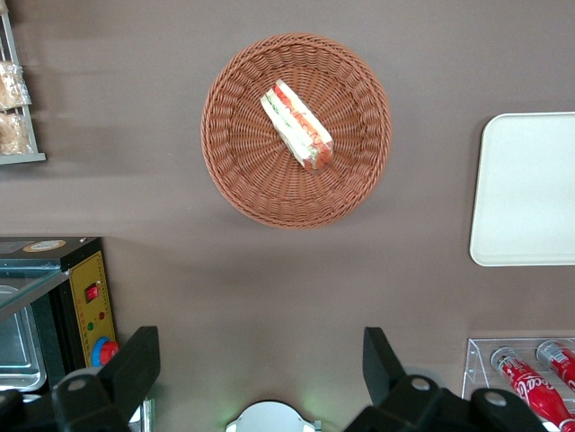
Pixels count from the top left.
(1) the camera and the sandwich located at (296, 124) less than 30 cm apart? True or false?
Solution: false
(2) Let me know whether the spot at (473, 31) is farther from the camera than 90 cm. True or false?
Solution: false
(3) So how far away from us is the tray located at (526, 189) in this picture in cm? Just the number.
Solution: 59.9
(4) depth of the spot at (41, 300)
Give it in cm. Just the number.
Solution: 52.2
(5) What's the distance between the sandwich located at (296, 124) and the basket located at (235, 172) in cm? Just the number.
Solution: 15.1
